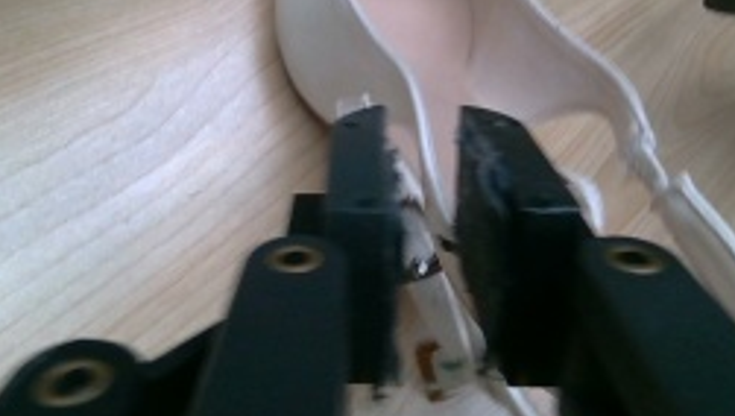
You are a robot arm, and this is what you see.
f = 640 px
Prompt: What's the camera depth reading for the point at (142,256)?
Response: About 17.5 centimeters

Prompt: What's the distance from my viewpoint to the point at (130,323)?
Response: About 17.0 centimeters

Prompt: Determine the distance from the point at (534,285) to the point at (142,256).
Response: About 12.4 centimeters

